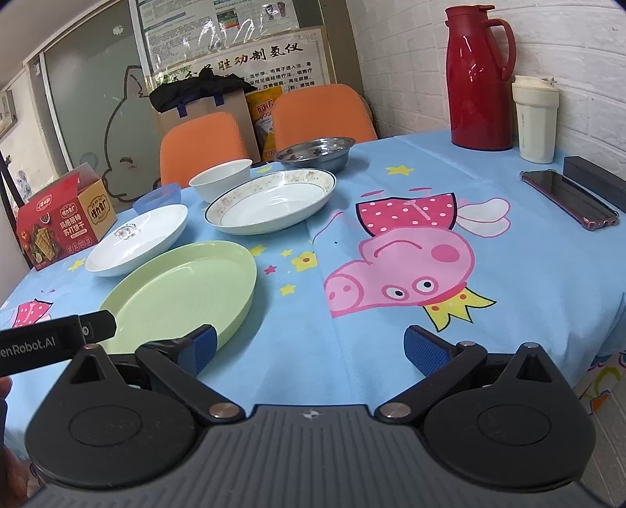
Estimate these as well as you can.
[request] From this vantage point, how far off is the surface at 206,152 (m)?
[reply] Approximately 0.941 m.
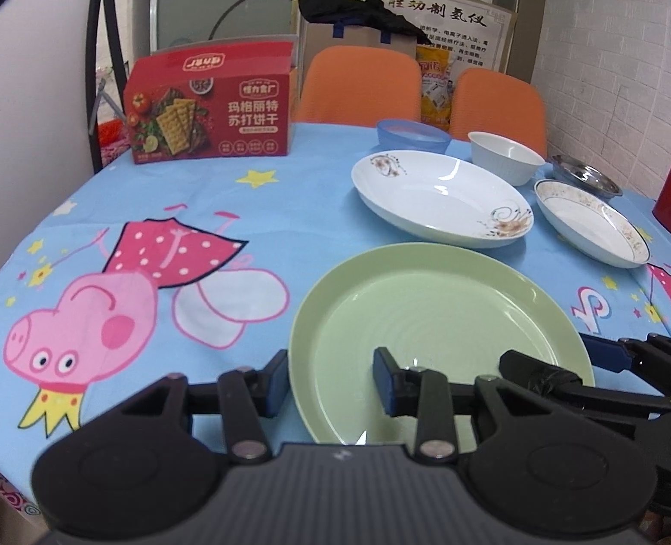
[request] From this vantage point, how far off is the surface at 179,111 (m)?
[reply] Approximately 0.326 m.
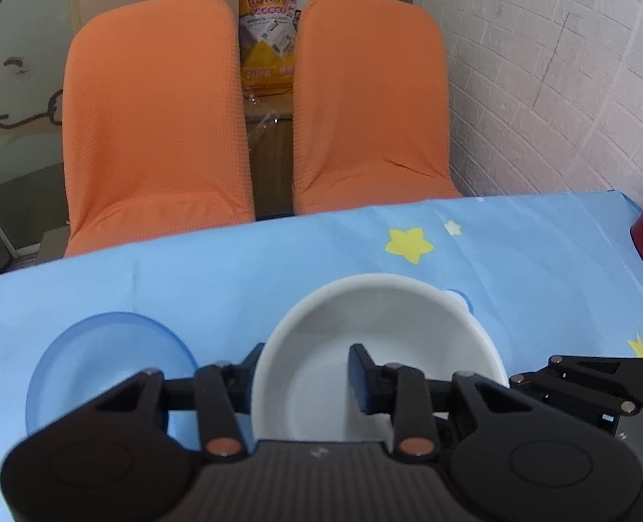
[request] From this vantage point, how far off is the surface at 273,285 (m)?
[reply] Approximately 0.207 m.
